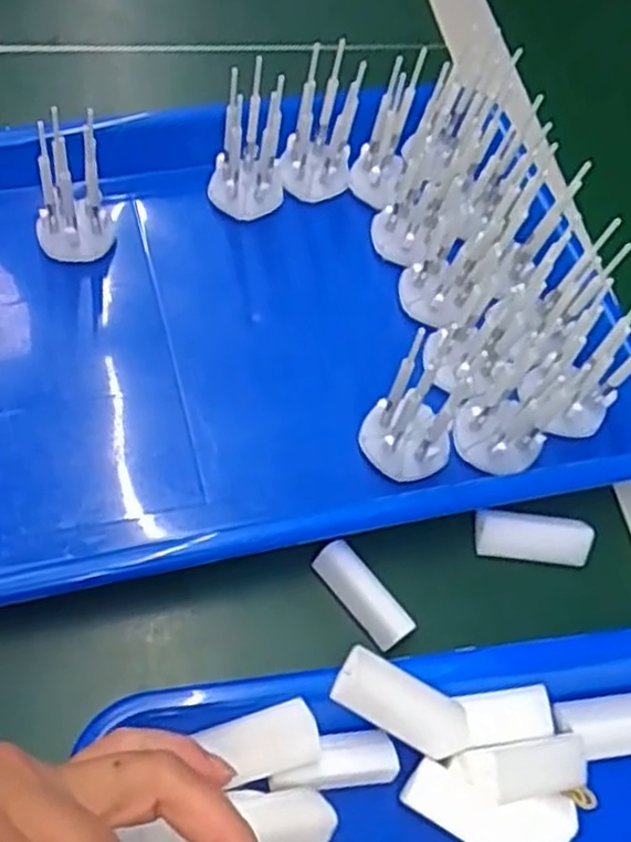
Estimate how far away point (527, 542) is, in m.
0.334
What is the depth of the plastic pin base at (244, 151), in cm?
41.0
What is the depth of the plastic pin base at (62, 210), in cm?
38.5
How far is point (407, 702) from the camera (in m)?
0.282
